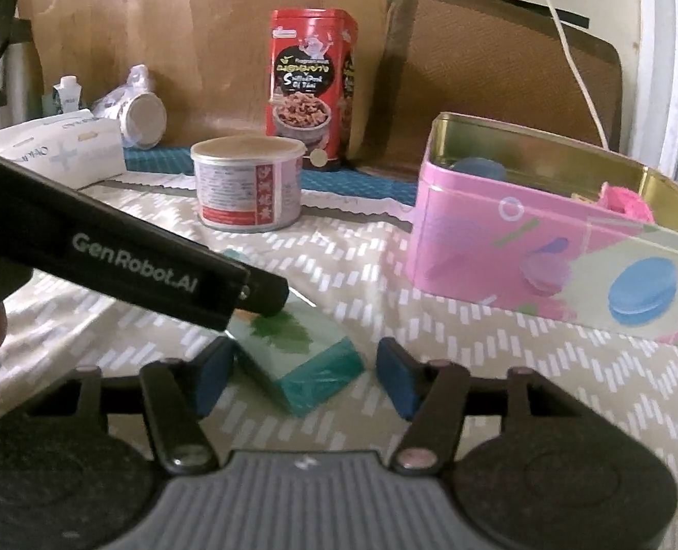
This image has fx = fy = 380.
distance camera to the tissue box located at (62, 153) = 28.7 cm
the spot at (223, 272) / the tissue box located at (62, 153) distance = 32.2 cm
closer: the spot at (80, 220) or the spot at (223, 272) = the spot at (80, 220)
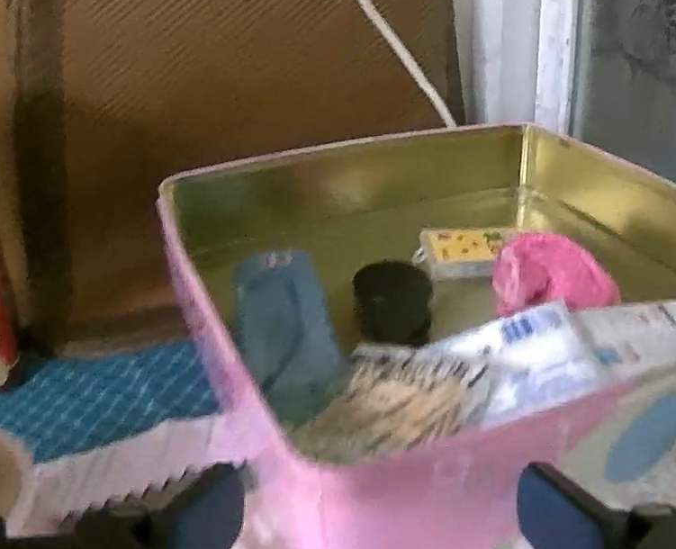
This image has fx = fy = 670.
distance camera to the spot at (433, 535) = 21.7 cm
the pink tin located at (419, 512) / the spot at (630, 46) distance = 45.6 cm
closer: the pink tin located at (419, 512) or the spot at (417, 415) = the pink tin located at (419, 512)
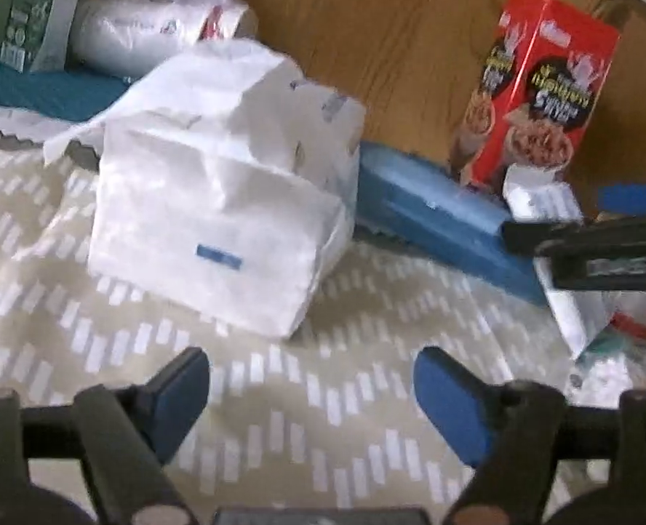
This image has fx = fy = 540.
distance camera to the spot at (432, 334) = 24.8 cm
the large soft white tissue pack located at (228, 206) / the spot at (278, 398) distance = 6.8 cm
closer: the large soft white tissue pack located at (228, 206) or the spot at (465, 51) = the large soft white tissue pack located at (228, 206)
